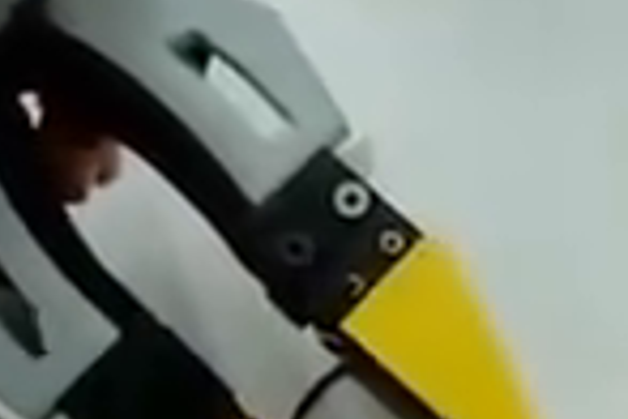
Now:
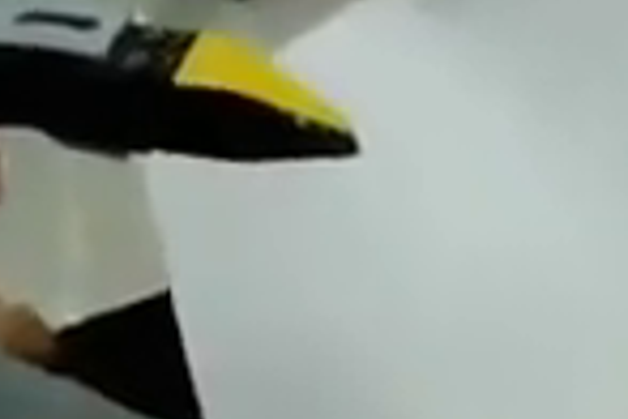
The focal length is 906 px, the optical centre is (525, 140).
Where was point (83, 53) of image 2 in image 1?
moved
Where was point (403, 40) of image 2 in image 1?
out of view
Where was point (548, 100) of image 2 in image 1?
out of view
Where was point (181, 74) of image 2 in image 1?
moved
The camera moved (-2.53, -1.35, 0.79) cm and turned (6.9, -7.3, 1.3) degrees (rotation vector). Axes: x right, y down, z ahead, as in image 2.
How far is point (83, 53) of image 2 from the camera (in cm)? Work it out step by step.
Match in image 1: it moved, so can't triangulate
Depth: about 20.6 cm
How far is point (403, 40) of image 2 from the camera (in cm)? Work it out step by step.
Match in image 1: out of view, so can't triangulate
Depth: about 48.5 cm
